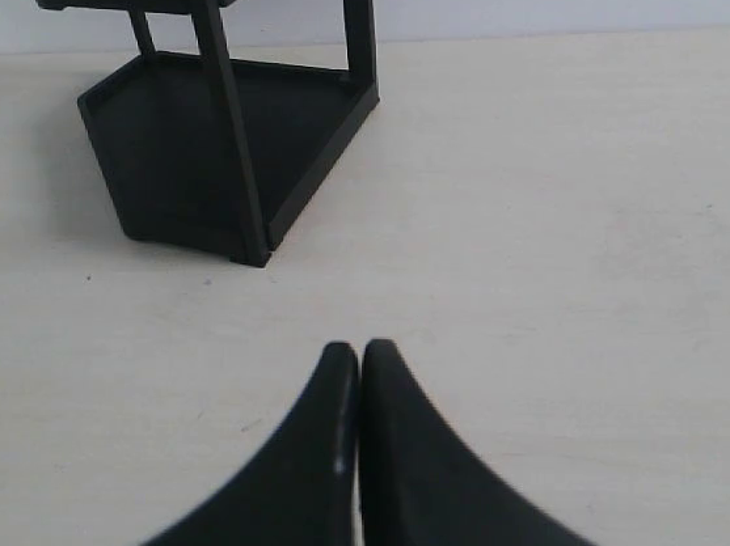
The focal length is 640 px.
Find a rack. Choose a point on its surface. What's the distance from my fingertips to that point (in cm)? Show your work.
Where the fingertips would meet: pixel (361, 387), depth ≈ 12.0 cm
Rack: pixel (203, 186), depth ≈ 43.7 cm
Forward = object depth - fingertip depth = 43.7 - 12.0 = 31.7 cm
Right of the fingertips ≈ -10.8 cm
Down from the fingertips ≈ -5.2 cm
Straight-line distance = sqrt(forward^2 + right^2 + down^2) = sqrt(31.7^2 + (-10.8)^2 + (-5.2)^2) = 33.9 cm
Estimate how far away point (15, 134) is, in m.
0.561
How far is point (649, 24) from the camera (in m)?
0.632
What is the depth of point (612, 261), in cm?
38.1
